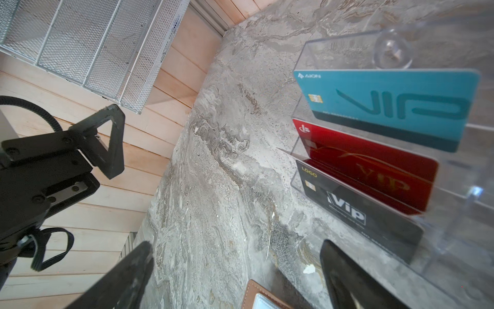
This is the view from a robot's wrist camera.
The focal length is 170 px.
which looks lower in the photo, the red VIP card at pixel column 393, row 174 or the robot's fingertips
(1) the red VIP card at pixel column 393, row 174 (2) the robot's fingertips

(2)

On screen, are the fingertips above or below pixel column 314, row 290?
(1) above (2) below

(1)

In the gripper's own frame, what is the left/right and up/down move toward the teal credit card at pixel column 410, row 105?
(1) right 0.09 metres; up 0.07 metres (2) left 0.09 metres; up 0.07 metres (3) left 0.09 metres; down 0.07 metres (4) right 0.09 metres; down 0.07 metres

(1)

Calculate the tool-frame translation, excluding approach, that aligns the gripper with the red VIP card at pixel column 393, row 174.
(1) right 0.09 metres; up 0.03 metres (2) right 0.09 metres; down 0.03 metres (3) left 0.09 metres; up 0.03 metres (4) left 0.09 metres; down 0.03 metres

(1)

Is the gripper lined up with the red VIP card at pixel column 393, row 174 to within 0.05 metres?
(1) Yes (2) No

(2)

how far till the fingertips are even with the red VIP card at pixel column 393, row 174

0.02 metres

